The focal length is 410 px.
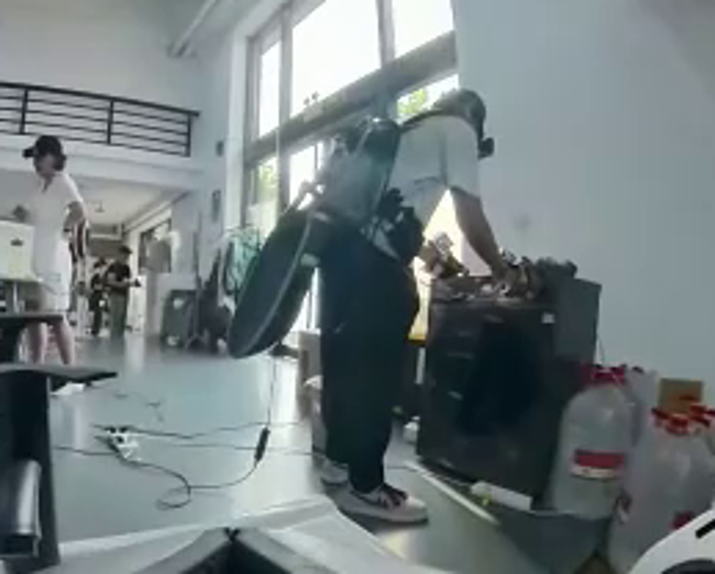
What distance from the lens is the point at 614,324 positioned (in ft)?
7.233

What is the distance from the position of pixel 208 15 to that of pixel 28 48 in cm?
277.2

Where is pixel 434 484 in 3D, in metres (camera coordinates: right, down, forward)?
(0.383, 0.876, 1.830)

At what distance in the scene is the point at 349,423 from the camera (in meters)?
1.429

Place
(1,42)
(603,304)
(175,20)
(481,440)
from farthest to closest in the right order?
(175,20)
(1,42)
(603,304)
(481,440)

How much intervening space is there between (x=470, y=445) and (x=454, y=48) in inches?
116.76

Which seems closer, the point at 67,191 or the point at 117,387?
the point at 67,191

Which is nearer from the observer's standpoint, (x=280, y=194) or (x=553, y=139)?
(x=553, y=139)

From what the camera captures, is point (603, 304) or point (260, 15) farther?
point (260, 15)

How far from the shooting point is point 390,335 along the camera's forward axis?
1372 millimetres

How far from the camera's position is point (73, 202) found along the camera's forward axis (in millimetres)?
2183

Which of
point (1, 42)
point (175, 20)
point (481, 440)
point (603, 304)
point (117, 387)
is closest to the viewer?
point (481, 440)

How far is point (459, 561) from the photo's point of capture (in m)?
1.225

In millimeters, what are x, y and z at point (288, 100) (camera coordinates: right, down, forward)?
(-785, -2402, 5157)

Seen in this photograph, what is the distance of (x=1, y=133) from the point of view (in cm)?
432.5

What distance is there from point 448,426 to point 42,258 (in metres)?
2.561

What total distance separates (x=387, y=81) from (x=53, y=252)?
3.216 metres

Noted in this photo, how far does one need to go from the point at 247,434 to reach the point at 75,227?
1782 millimetres

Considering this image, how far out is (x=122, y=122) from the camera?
5.616 meters

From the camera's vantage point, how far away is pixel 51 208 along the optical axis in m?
2.145

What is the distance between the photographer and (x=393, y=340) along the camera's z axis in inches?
54.41

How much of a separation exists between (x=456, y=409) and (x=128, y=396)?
2103 mm

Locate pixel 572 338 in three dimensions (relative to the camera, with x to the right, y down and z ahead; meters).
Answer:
(0.914, 0.199, 1.777)
